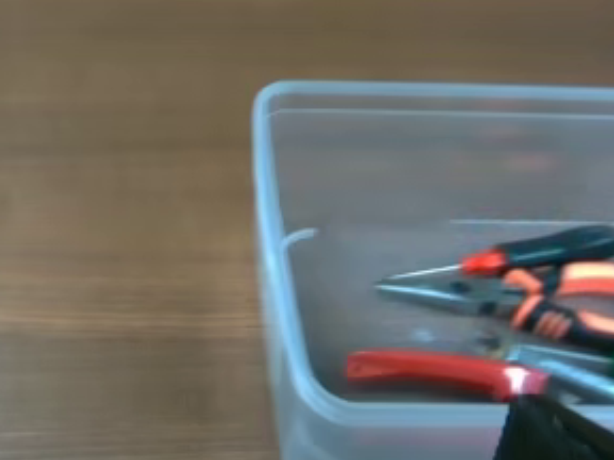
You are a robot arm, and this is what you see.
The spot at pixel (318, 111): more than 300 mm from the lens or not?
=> yes
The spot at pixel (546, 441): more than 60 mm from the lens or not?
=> yes
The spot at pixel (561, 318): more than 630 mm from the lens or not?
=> no
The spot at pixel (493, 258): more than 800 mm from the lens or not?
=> no
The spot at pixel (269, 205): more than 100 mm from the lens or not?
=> yes
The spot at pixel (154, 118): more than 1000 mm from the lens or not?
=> no
